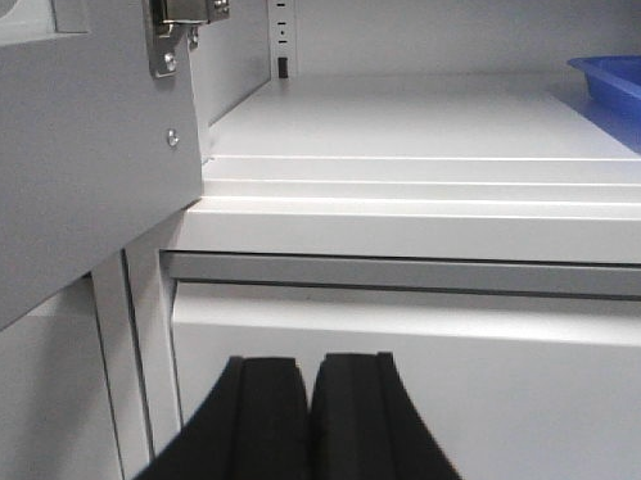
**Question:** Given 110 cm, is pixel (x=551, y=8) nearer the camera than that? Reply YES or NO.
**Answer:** YES.

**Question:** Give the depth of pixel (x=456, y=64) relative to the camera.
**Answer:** 71 cm.

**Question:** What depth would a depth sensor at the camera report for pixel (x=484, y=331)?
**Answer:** 34 cm.

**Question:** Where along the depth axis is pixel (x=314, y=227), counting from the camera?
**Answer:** 33 cm.

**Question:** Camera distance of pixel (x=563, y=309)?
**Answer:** 34 cm.

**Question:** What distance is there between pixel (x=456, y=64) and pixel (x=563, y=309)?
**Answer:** 44 cm.

